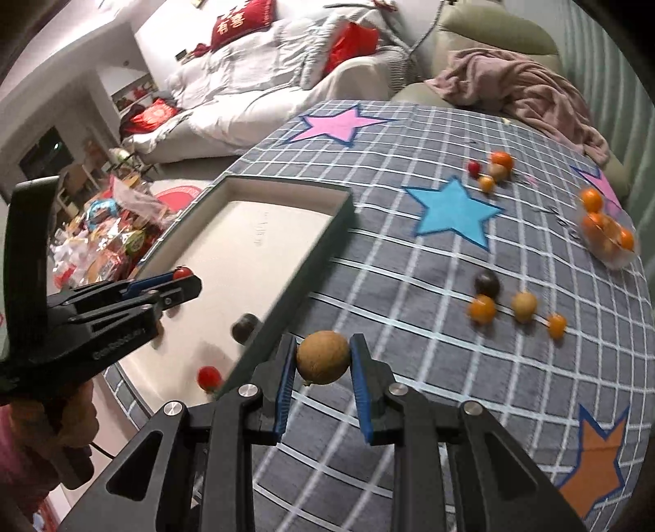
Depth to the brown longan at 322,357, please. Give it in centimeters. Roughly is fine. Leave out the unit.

10

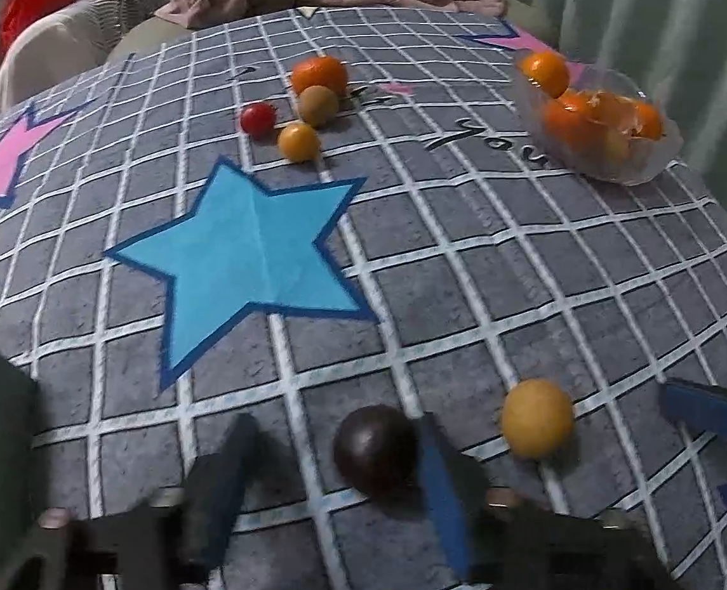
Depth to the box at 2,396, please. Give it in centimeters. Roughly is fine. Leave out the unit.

10

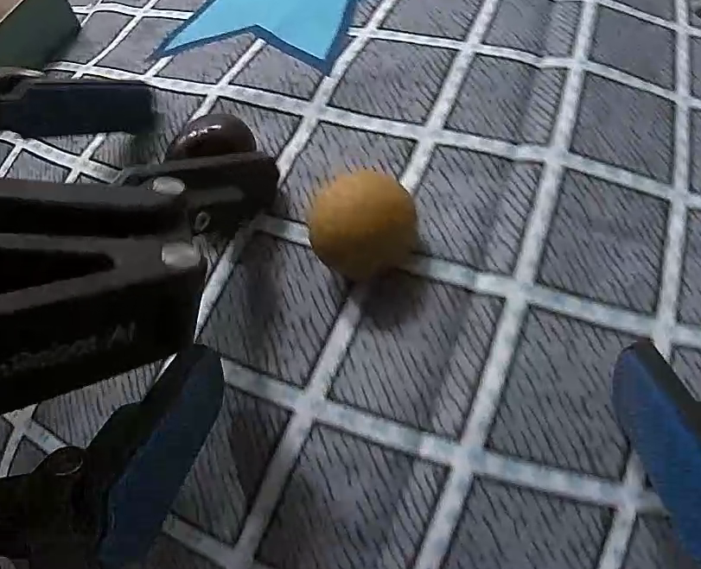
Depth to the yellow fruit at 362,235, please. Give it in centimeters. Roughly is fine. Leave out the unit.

12

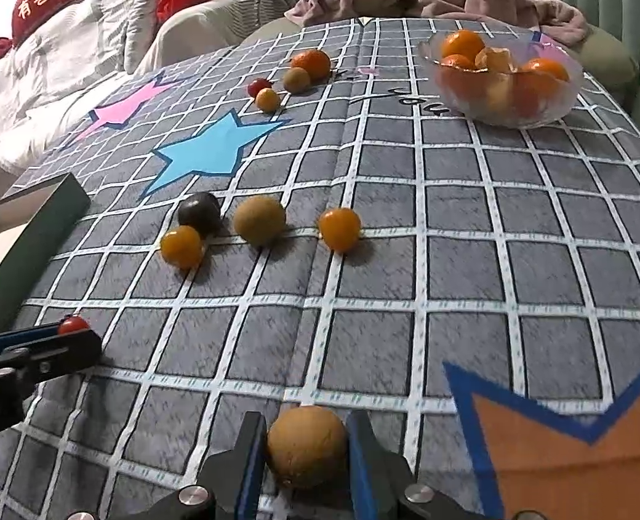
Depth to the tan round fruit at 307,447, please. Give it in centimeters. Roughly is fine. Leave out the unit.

10

